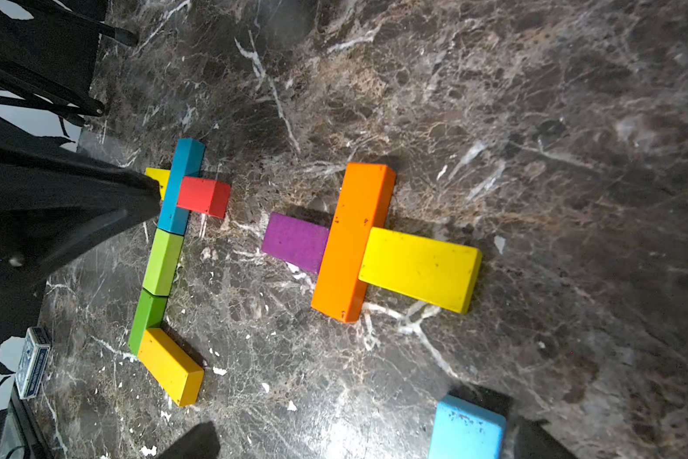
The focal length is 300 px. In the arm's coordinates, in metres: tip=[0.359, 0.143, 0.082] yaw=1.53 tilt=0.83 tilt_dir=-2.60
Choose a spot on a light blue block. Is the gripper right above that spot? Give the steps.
Light blue block: at (461, 458)
Where the gripper would land: (431, 398)
Offset right in the image ≈ 0.017 m
Offset up in the image ≈ -0.020 m
Image right, in the arm's axes = (cos(yaw), sin(yaw)) = (cos(1.53), sin(1.53)) = (0.041, 0.999)
Image up, in the arm's axes = (-sin(yaw), cos(yaw)) = (-0.999, 0.041)
Move = offset right * image right + offset up * image up = 0.017 * (0.041, 0.999) + (-0.020) * (-0.999, 0.041) = (0.021, 0.016) m
New position = tip + move = (0.359, 0.143) + (0.021, 0.016) = (0.380, 0.159) m
Length of the move = sqrt(0.021^2 + 0.016^2) = 0.026 m
Lined up (within 0.02 m)? 0.026 >= 0.02, so no
